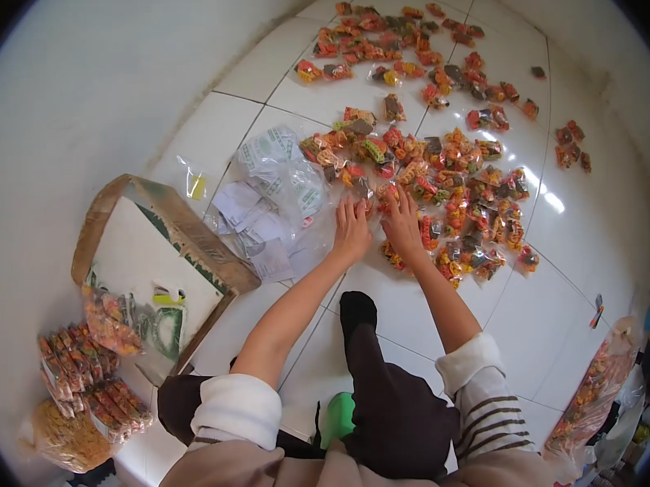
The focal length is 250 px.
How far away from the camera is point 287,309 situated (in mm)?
303

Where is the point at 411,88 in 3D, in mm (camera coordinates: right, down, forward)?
(230, -413, 540)

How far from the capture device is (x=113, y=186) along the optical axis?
0.416 meters

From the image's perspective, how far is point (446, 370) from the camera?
0.864 ft

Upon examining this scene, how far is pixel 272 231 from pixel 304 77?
43.3 centimetres

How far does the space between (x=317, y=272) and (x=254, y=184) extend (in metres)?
0.311

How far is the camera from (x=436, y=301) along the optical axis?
1.147ft

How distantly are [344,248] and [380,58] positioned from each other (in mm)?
556

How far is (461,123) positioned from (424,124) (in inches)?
4.23

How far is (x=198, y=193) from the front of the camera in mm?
606

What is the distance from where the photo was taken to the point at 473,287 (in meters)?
0.531

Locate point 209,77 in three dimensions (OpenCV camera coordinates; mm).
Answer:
(-377, -549, 618)

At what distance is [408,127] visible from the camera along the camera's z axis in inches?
21.48

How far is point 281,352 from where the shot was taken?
27.7 centimetres

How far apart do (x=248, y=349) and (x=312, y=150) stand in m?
0.434

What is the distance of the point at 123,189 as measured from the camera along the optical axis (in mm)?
442

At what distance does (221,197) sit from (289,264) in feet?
0.800

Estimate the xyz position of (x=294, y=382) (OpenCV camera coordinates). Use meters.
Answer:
(-0.079, 0.359, 0.568)
